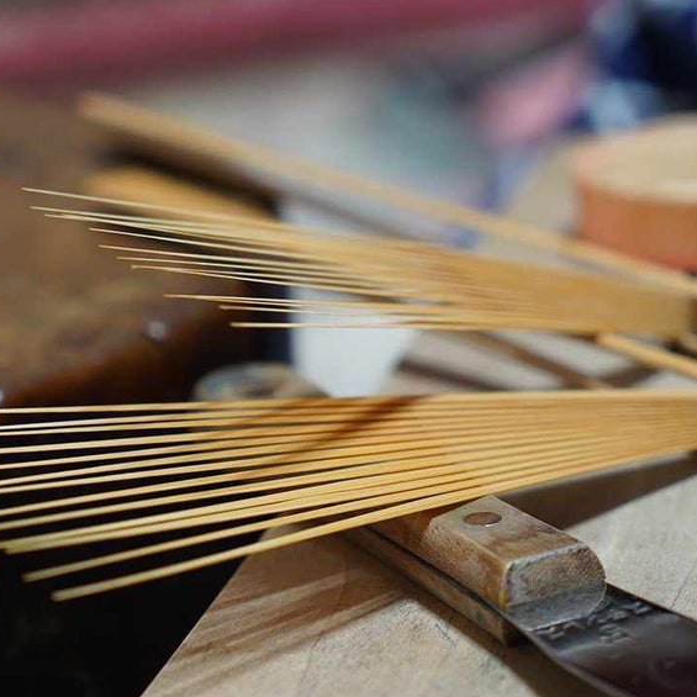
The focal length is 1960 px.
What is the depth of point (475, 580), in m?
0.48
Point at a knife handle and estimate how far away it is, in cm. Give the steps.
Location: (457, 537)
Opposite edges: (209, 374), (582, 614)
Apparent size = sqrt((582 - 209)^2 + (614 - 374)^2) = 444 px
Real size ≈ 11.0 cm
Depth = focal length * real size / apparent size = 1960 * 11.0 / 444 = 48.6 cm
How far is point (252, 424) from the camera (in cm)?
52.6
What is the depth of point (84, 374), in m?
0.58
